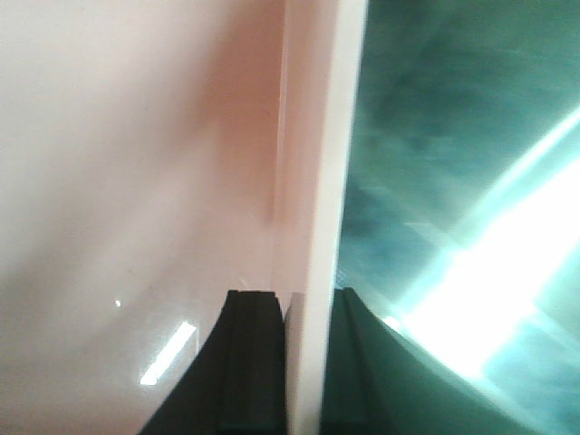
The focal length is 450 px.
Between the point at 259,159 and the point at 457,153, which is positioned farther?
the point at 457,153

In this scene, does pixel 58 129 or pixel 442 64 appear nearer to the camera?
pixel 58 129

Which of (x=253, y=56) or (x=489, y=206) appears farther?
(x=489, y=206)

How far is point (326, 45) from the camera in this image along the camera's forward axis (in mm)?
110

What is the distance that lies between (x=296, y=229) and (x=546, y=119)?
0.127 m

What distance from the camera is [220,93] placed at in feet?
0.503

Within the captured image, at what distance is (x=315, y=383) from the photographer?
72 millimetres

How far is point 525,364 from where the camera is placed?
0.207m

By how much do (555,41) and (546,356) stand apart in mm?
139

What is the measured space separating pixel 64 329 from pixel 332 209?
12.2 cm

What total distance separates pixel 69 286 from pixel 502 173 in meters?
0.176

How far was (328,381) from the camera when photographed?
7.2 cm

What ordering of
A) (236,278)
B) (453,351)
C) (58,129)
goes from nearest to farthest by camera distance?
(58,129), (236,278), (453,351)

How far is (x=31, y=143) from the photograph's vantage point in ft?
0.478

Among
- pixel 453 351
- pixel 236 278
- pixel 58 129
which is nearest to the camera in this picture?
pixel 58 129

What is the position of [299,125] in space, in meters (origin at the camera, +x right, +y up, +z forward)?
(0.003, 0.023, 0.132)

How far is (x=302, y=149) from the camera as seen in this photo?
0.127 meters

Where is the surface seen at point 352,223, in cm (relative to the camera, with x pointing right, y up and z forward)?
(2.7, -0.9, 19.0)

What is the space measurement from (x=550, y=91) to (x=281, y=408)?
176 mm

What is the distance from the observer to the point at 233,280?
6.65 inches

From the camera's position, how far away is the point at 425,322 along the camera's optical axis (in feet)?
0.659

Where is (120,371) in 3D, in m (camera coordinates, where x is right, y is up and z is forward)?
(-0.064, -0.064, 0.171)

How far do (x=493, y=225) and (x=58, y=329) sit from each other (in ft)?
0.586
